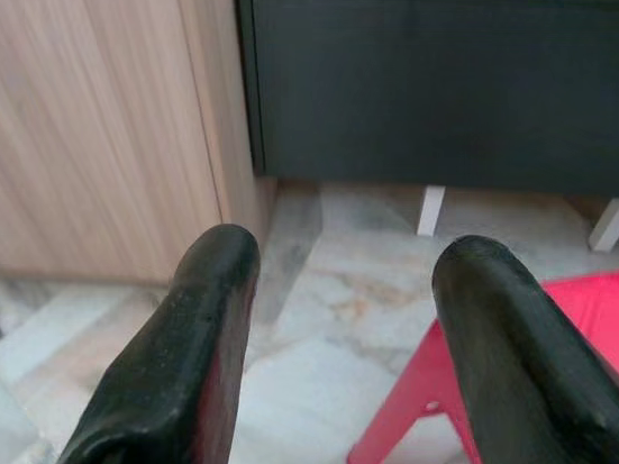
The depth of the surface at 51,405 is 76 cm.
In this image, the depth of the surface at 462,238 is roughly 10 cm.
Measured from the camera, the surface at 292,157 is 83 cm away.
